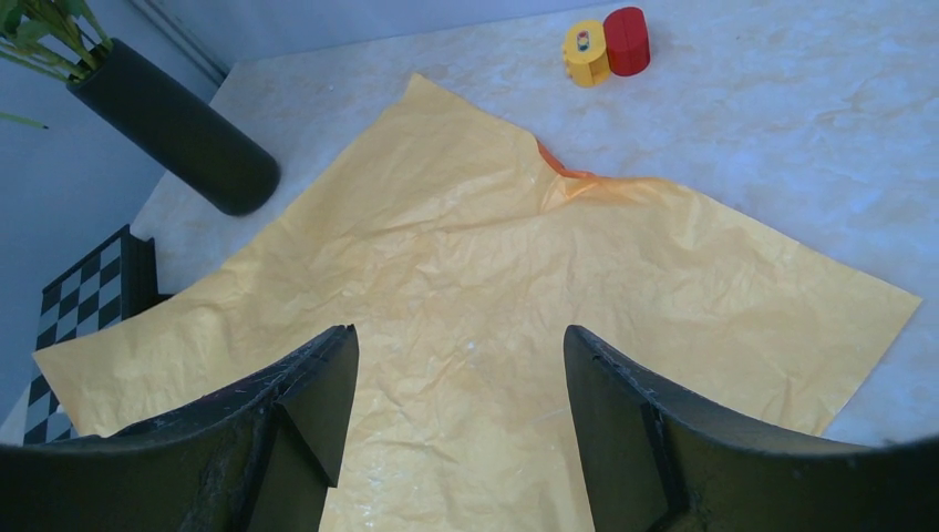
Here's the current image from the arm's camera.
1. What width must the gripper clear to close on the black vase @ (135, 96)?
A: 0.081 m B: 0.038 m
A
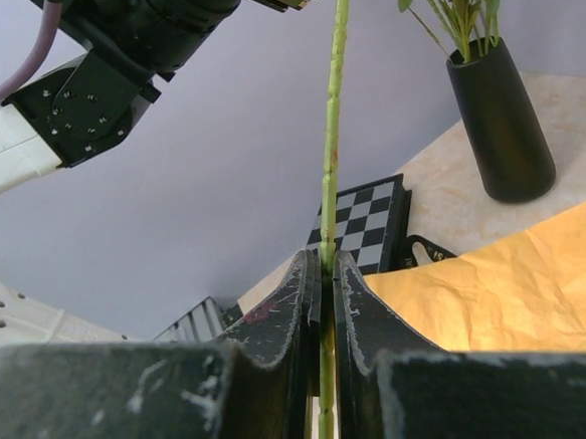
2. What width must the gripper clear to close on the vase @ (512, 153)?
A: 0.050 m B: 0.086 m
B
